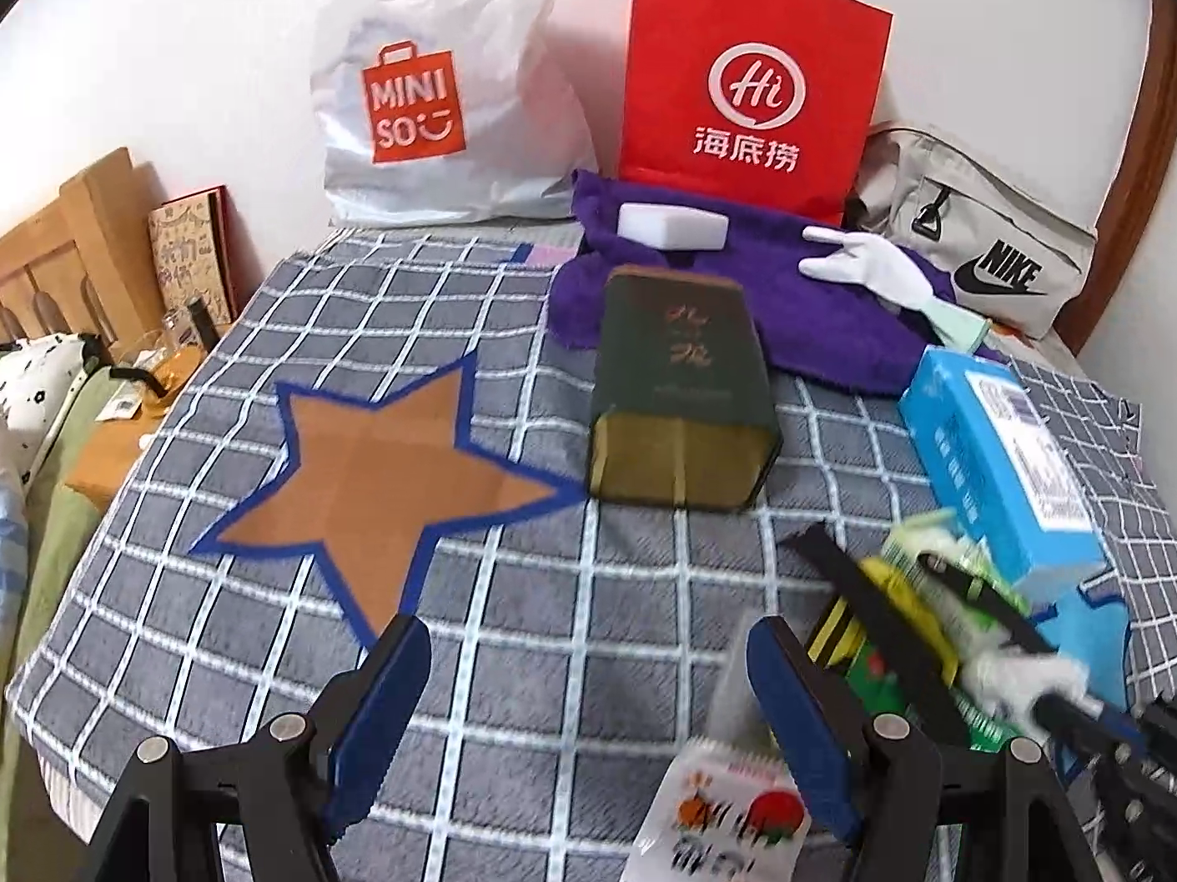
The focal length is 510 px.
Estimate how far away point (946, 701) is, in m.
0.16
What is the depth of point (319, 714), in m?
0.07
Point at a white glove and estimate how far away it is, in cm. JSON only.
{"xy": [865, 261], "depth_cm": 35.8}
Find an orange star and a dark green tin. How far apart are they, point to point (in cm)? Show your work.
Orange star: at (381, 486), depth: about 23.8 cm
Dark green tin: at (681, 394), depth: about 20.3 cm
Difference across the image: about 14.4 cm
Depth difference = 23.8 - 20.3 = 3.5 cm
Distance = sqrt(difference across the image^2 + depth difference^2) = sqrt(14.4^2 + 3.5^2) = 14.8 cm
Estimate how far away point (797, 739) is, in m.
0.08
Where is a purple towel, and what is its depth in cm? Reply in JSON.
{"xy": [815, 311], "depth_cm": 35.6}
